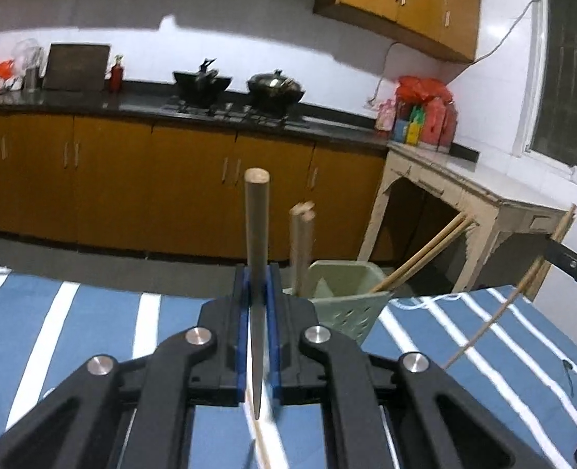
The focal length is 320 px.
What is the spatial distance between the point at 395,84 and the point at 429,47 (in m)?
0.382

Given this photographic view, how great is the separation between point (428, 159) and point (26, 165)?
1.889 metres

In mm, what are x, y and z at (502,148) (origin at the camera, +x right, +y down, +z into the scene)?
(1364, -485, 1611)

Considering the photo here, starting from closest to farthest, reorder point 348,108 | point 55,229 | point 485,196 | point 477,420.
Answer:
point 477,420 → point 485,196 → point 55,229 → point 348,108

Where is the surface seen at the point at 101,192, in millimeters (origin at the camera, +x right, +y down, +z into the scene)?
(-880, -179, 1301)

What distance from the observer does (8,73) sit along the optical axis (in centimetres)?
117.7

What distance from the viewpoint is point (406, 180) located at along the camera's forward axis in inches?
67.53

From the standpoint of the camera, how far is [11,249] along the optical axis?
121.1 cm

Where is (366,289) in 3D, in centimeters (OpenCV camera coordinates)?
(10.0, 7.1, 39.3)

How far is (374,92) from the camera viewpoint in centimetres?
201.2

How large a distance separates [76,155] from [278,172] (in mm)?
974

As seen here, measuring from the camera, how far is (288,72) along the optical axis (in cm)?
180.0

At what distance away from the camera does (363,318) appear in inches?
14.28

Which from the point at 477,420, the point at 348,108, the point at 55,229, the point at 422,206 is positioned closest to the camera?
the point at 477,420

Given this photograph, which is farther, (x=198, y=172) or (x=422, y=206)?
(x=422, y=206)

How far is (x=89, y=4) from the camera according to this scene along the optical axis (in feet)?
4.065

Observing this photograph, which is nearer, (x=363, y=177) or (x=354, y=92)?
(x=363, y=177)

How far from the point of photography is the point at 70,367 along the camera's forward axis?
0.290 metres

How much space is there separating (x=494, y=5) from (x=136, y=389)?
8.366 ft

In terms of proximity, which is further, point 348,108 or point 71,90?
point 348,108

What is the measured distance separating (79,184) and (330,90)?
1.609 m

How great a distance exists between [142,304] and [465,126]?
2248 millimetres

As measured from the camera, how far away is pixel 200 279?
154.6cm
